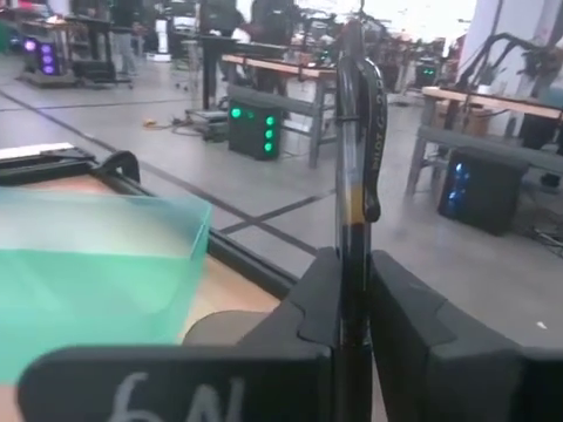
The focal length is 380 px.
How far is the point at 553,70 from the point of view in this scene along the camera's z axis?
263.6 centimetres

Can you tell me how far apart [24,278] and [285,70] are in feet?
10.631

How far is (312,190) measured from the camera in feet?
9.805

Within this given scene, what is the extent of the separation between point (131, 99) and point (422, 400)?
537.3 centimetres

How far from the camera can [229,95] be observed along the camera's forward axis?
357.2cm

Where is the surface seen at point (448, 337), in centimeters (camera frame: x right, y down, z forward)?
(2.7, 2.0, 5.9)

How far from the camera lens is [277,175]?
10.645ft

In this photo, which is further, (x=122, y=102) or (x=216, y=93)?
(x=122, y=102)

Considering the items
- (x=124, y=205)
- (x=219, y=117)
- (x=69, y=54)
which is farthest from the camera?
(x=69, y=54)

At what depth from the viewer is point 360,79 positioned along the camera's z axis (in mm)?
91

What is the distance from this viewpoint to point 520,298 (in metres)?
1.840

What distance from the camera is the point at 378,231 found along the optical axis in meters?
2.460

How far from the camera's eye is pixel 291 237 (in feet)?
7.469

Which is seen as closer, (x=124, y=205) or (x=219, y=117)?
(x=124, y=205)

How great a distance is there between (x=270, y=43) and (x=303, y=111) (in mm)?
777

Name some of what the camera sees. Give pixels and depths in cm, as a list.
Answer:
- black pen (353, 165): 9.1 cm

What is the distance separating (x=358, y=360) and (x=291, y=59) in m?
3.711

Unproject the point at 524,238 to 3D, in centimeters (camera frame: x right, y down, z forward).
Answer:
(167.1, 19.0, 246.0)
